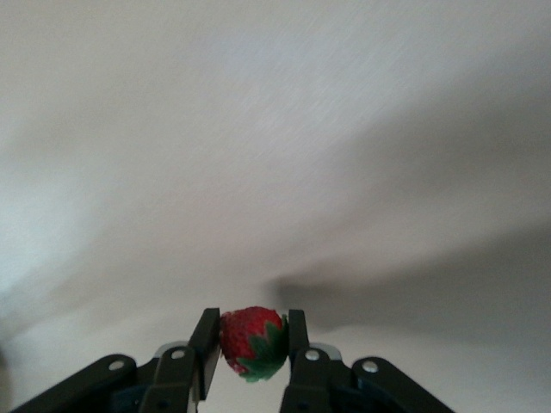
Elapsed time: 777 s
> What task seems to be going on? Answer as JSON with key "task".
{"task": "gripping a strawberry"}
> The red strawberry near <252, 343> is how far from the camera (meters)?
~0.14 meters
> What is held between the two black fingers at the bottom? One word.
Strawberry
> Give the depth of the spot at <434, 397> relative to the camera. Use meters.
~0.09 meters
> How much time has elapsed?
777 seconds
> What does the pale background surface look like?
It looks plain and pale, with soft, blurry shadows across it.
